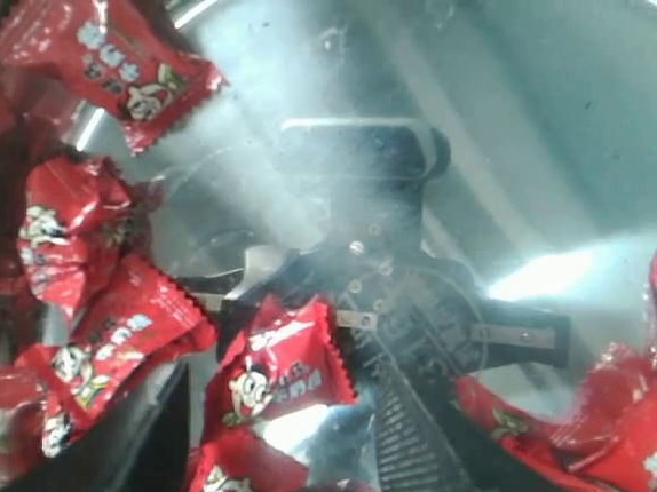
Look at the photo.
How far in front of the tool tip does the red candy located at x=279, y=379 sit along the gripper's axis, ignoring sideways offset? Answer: About 0.4 in.
